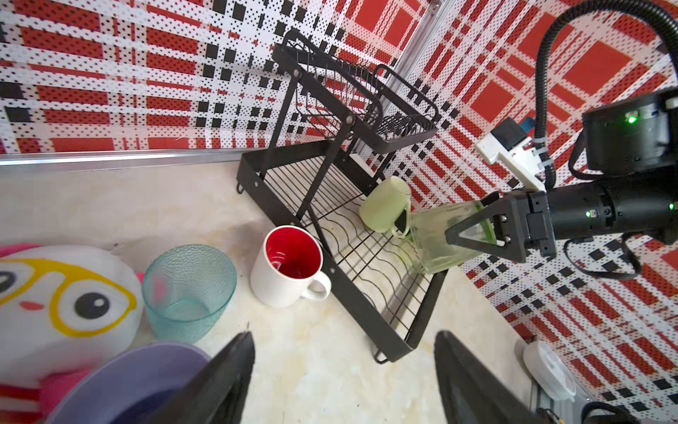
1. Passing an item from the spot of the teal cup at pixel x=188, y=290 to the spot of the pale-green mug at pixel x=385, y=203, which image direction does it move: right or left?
right
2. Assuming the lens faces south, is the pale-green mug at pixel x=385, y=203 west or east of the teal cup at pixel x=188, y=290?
west
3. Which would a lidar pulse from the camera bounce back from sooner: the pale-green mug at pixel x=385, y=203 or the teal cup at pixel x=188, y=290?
the teal cup
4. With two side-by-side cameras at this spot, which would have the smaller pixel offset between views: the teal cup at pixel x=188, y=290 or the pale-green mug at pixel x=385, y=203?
the pale-green mug
